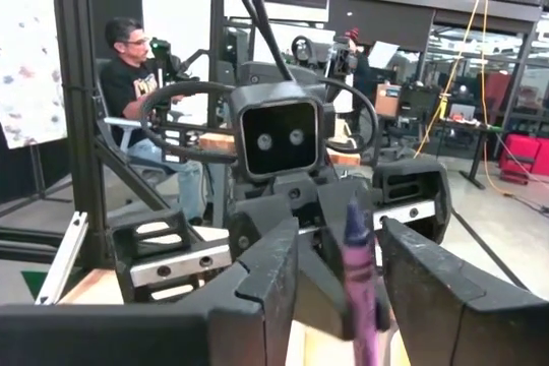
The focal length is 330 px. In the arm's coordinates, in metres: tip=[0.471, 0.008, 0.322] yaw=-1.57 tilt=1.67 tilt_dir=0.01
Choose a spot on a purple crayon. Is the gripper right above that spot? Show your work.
Purple crayon: pixel (359, 238)
Spot straight below the gripper: (343, 261)
Offset right in the image ~ 0.004 m
Offset up in the image ~ 0.003 m
Image right, in the arm's axes = (cos(yaw), sin(yaw)) = (cos(-1.57), sin(-1.57)) = (0.001, -1.000)
Image up, in the arm's axes = (-sin(yaw), cos(yaw)) = (1.000, 0.001)
Move = offset right * image right + offset up * image up = 0.004 * (0.001, -1.000) + 0.003 * (1.000, 0.001) = (0.003, -0.004) m
Goal = tip + move = (0.471, 0.008) + (0.003, -0.004) = (0.474, 0.004) m
Length of the move = sqrt(0.003**2 + (-0.004)**2) = 0.005 m
Lined up (within 0.02 m)? 0.005 < 0.02, so yes
